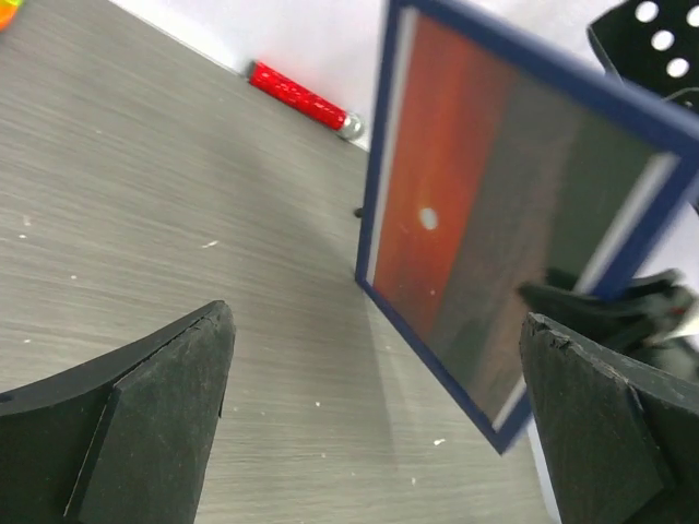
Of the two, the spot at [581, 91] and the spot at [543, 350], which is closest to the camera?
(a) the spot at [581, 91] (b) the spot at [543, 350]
b
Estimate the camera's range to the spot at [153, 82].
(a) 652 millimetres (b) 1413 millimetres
a
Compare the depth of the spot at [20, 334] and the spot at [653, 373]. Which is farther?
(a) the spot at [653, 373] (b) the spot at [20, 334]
b
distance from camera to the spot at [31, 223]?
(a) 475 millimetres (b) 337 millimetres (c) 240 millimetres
a
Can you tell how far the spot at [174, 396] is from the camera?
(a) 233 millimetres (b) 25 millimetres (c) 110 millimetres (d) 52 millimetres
c
